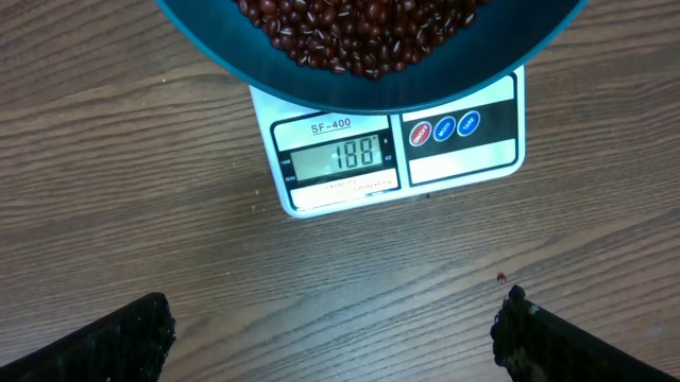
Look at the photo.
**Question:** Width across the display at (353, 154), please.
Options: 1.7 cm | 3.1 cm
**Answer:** 1.7 cm

